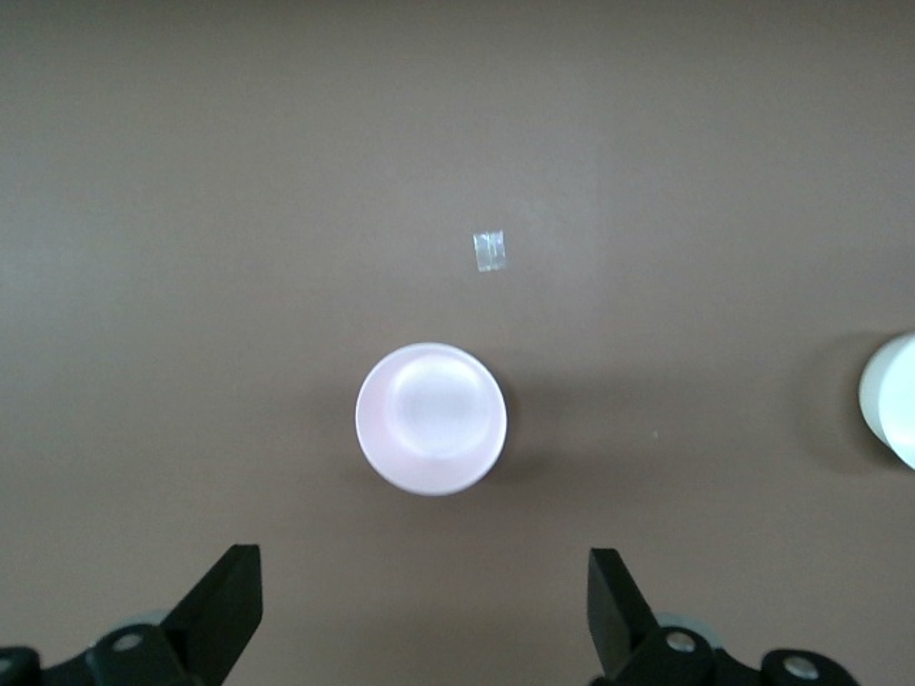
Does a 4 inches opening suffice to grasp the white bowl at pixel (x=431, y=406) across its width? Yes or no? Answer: no
